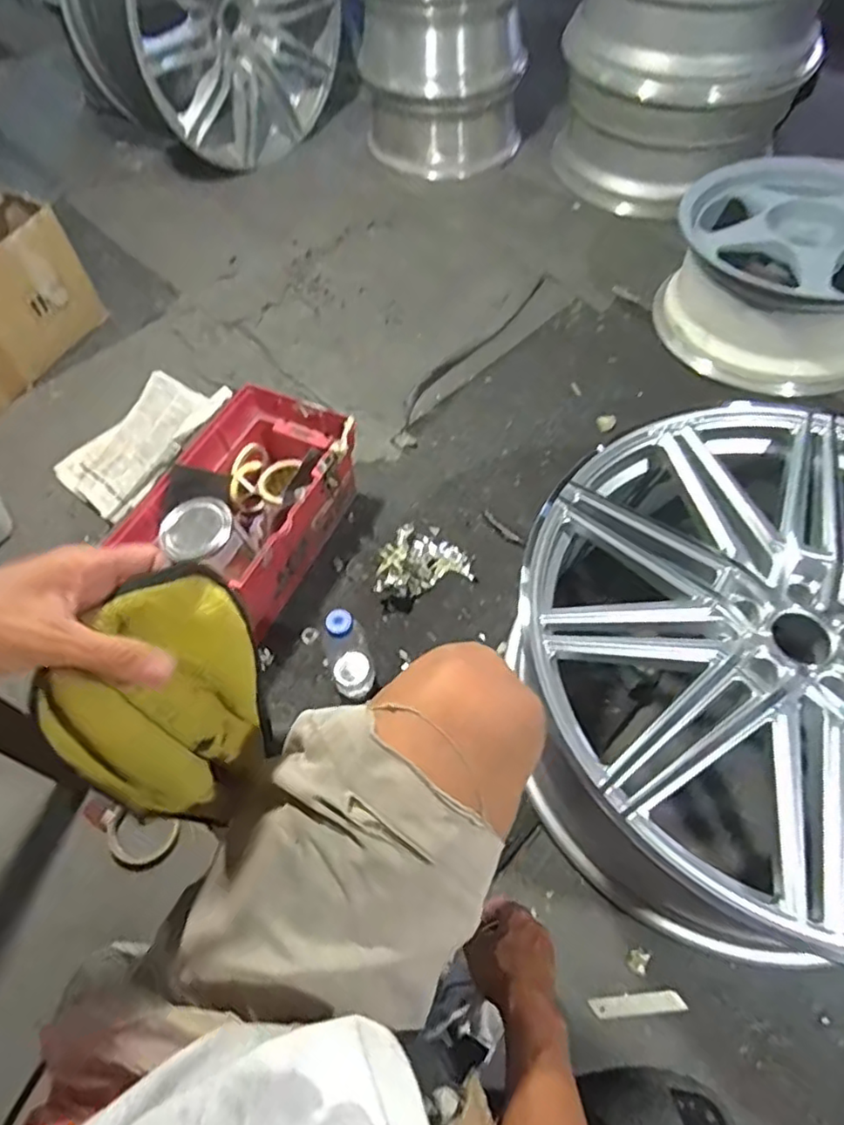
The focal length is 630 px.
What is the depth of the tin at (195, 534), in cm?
86.8
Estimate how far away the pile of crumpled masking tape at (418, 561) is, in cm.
94.9
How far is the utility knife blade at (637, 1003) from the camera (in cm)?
68.3
